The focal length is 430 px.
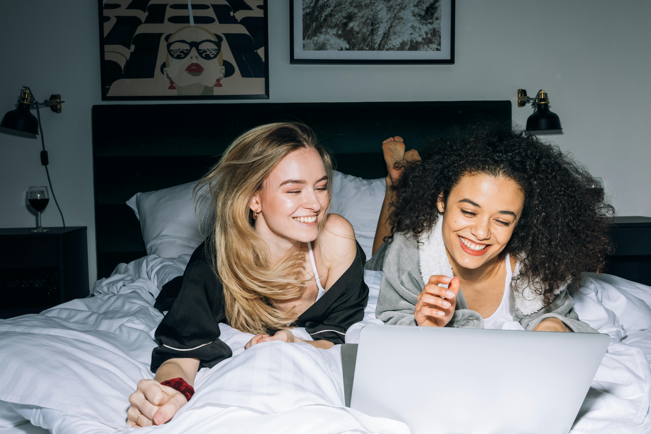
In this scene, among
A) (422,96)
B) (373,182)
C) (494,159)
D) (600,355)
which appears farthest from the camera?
(422,96)

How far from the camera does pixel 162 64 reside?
2.38m

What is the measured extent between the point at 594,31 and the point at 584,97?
15.4 inches

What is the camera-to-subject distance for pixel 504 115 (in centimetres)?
244

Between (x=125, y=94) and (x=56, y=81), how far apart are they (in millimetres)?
397

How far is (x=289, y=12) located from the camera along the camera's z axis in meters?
2.43

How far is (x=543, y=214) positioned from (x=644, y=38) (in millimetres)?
2274

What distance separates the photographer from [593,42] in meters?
2.63

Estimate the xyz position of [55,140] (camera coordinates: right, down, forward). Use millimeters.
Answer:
(-1526, -431, 2392)

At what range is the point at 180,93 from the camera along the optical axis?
94.5 inches

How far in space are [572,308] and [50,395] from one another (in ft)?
4.30

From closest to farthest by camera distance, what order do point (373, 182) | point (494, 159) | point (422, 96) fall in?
point (494, 159) < point (373, 182) < point (422, 96)

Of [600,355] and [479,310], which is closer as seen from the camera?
[600,355]

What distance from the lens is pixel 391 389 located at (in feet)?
2.06

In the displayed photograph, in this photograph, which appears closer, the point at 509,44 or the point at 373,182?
the point at 373,182

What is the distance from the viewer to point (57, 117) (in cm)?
238

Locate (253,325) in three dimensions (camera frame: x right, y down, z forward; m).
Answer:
(-0.20, 0.30, 1.17)

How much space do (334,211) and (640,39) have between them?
2.19m

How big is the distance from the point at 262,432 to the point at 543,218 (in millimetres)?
906

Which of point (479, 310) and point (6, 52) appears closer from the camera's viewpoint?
point (479, 310)

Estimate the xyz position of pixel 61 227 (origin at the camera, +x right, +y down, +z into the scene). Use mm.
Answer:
(-1469, 57, 2356)

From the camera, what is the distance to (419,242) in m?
1.24

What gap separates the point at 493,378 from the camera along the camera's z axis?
1.93 feet
